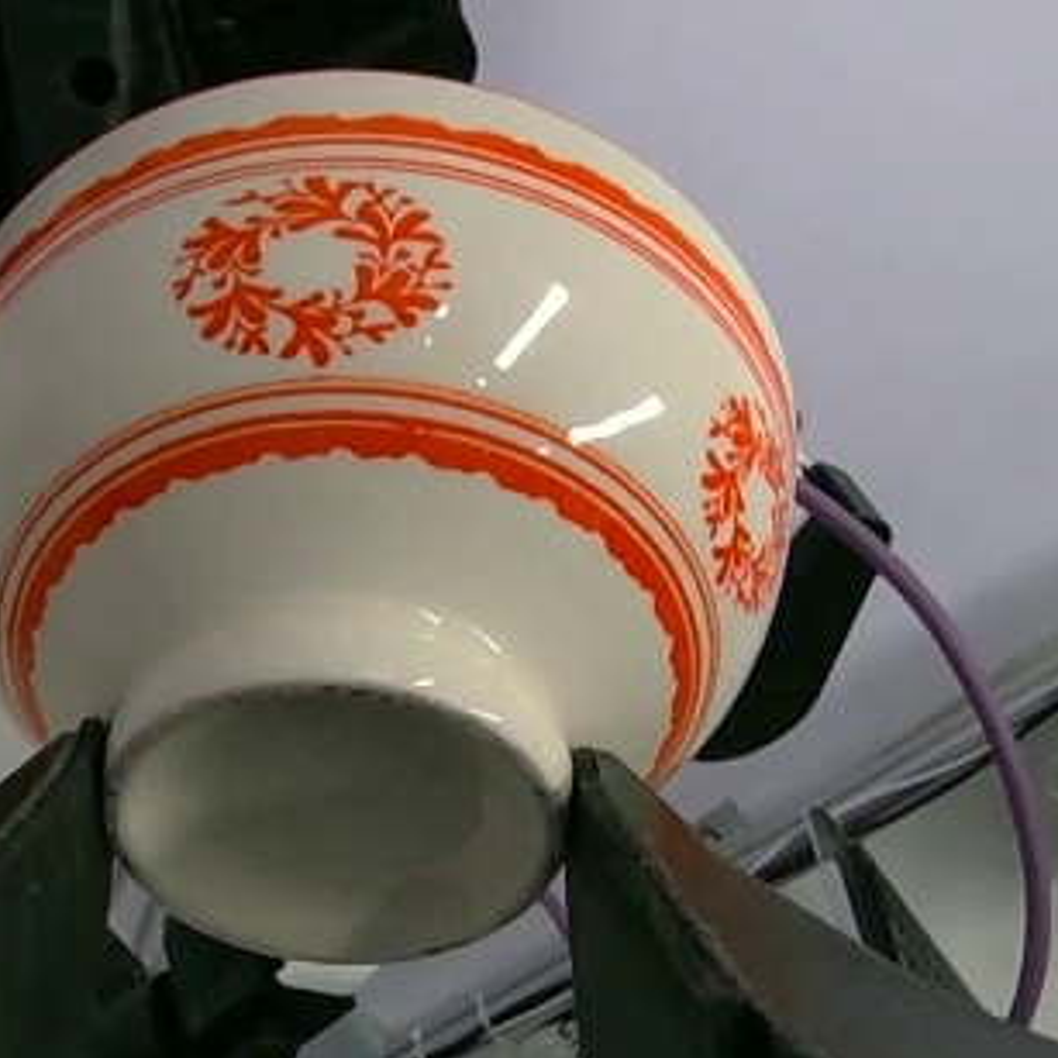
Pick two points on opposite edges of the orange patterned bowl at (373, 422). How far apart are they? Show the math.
Physical size ≈ 8.5 cm
Edge pixels: (101, 715), (669, 187)
Apparent size = √((669 − 101)² + (715 − 187)²) = 776 px
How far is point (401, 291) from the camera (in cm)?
13.2
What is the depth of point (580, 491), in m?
0.134
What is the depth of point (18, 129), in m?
0.214
